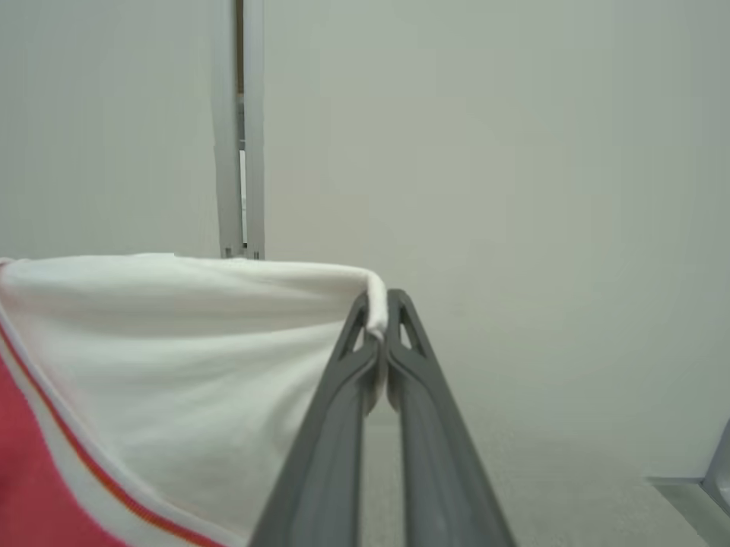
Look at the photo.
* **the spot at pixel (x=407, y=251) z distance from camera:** 64.5 cm
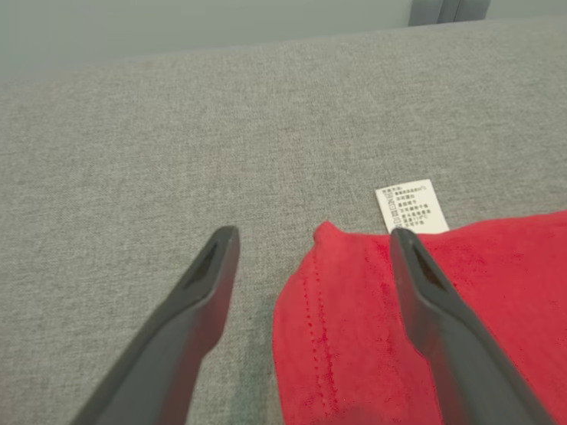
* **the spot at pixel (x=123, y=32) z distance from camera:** 53.1 cm
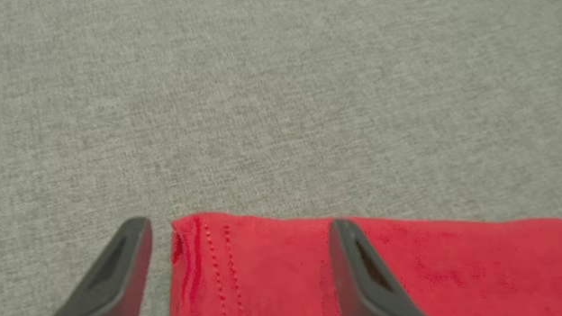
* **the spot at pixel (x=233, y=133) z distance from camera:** 15.9 cm
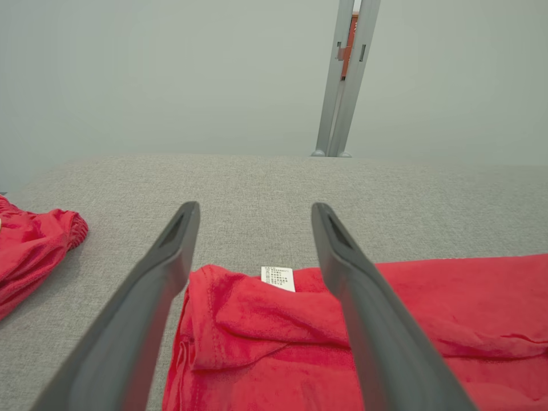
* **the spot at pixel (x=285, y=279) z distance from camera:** 22.7 cm
